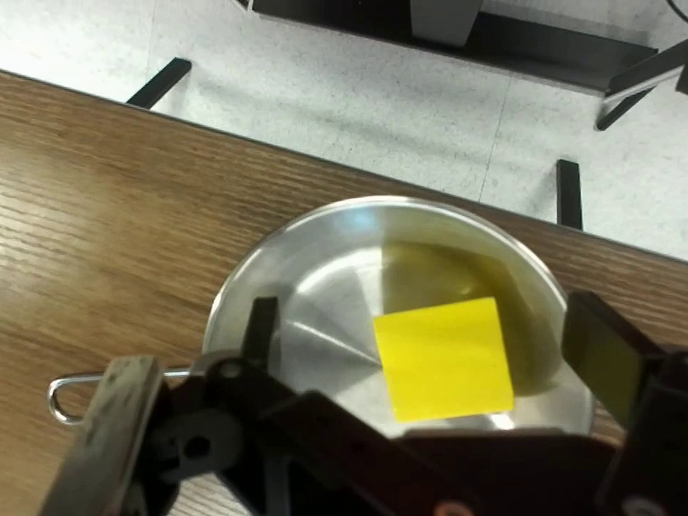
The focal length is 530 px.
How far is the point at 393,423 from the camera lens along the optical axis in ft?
0.68

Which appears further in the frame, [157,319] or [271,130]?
[271,130]

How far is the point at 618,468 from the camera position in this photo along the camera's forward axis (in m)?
0.08

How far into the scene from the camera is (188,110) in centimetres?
91.6

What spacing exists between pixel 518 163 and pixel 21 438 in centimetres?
80.2

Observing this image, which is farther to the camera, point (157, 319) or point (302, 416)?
point (157, 319)

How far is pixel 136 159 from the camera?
0.693 feet

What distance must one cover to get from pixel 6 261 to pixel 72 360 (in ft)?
0.17

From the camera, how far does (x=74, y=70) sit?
3.044 feet

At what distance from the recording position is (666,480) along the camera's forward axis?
76 mm

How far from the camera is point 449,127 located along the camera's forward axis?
872mm

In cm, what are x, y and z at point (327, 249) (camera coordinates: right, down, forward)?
(-0.6, -0.3, 19.6)

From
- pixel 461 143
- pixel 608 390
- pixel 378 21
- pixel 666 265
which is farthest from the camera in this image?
pixel 461 143

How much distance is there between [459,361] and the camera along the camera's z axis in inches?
7.08

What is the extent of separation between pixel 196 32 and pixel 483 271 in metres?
0.86

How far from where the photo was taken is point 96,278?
0.730 ft

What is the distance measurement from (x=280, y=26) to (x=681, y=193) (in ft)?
2.30

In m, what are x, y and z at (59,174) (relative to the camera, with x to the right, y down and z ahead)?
(-0.119, -0.035, 0.217)

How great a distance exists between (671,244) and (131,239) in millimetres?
896

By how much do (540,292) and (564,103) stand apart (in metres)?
0.77

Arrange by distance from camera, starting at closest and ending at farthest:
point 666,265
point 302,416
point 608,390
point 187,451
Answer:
point 302,416, point 187,451, point 608,390, point 666,265

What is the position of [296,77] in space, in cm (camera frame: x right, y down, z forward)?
(-8.1, -30.5, 88.5)
